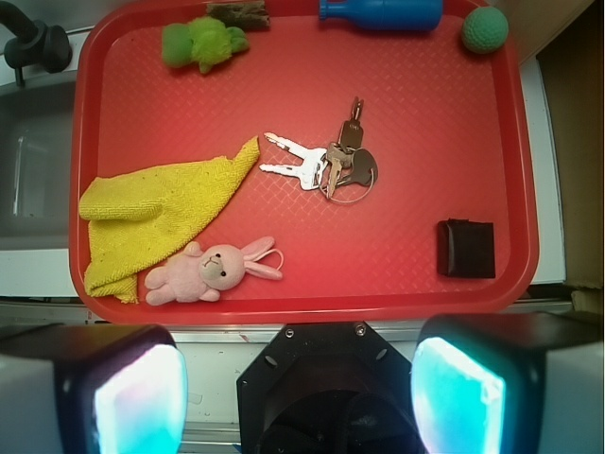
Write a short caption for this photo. Keys, a cloth, toys and other small items on a red tray.
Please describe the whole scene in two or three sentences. A red tray with rounded corners holds a bunch of keys, a yellow cloth, a pink plush rabbit, a dark wallet-like item, a blue bottle, a green textured ball, a green fuzzy toy and a piece of wood or bark. Part of a grey sink with a dark tap shows on the left. The gripper's two jaws, with glowing bluish pads, and a black mount are at the bottom.
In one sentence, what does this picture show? It shows a gripper's view from above of a red tray with a few everyday objects and soft toys spread out on it, next to a sink.
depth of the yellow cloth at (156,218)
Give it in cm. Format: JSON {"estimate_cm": 31.0}
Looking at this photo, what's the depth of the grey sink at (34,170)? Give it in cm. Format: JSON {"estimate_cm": 33.7}
